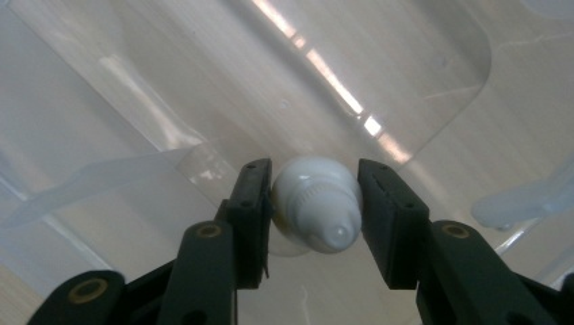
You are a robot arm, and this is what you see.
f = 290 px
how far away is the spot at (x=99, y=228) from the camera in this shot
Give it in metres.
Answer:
0.175 metres
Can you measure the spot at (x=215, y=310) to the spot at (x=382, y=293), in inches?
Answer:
6.5 inches
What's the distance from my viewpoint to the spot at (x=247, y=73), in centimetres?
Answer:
16.4 centimetres
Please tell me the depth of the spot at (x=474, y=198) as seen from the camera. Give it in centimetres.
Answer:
17.8 centimetres
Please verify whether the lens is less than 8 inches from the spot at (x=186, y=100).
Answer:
Yes
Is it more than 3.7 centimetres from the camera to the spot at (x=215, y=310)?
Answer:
Yes
